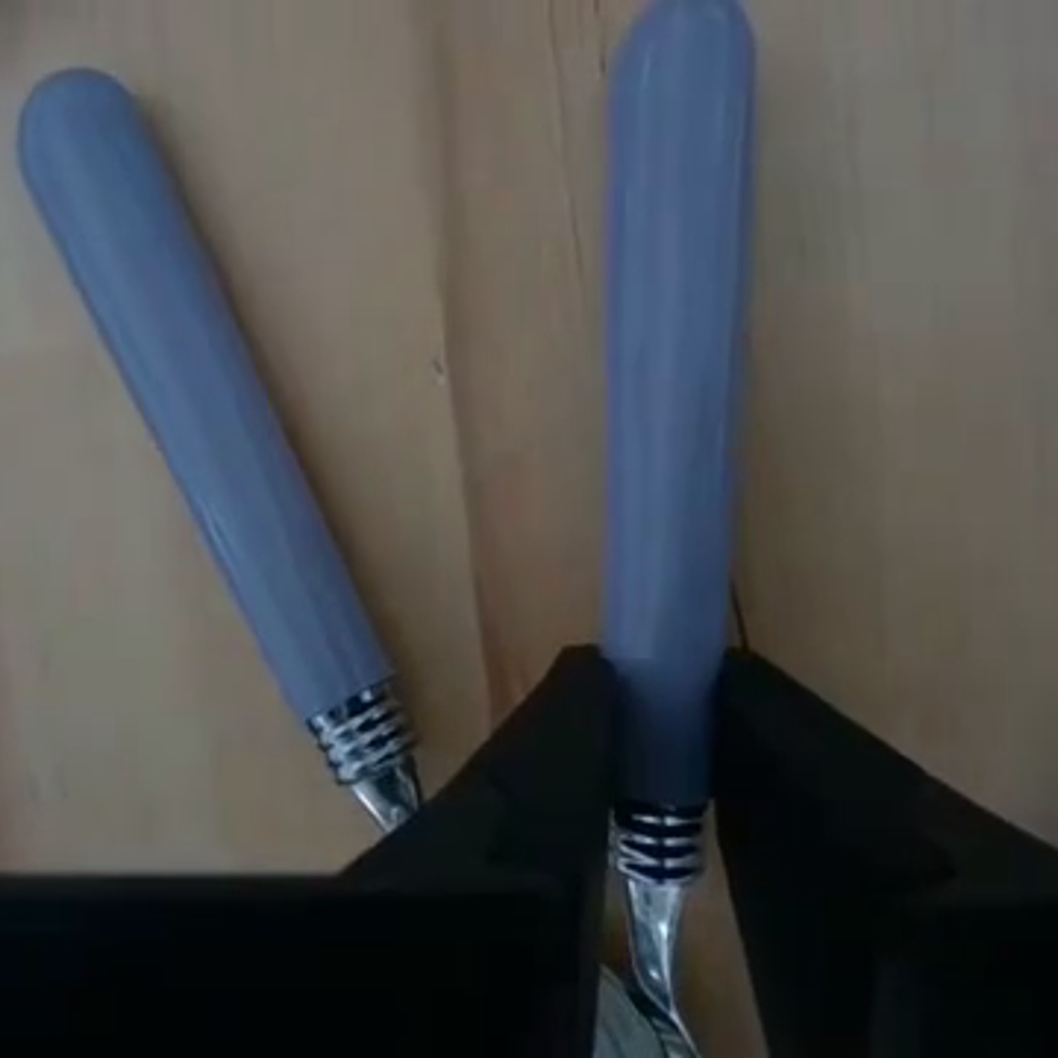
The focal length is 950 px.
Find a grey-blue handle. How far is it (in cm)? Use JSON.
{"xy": [98, 177], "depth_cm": 9.8}
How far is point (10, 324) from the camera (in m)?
0.109
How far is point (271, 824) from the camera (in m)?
0.110
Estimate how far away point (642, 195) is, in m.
0.089
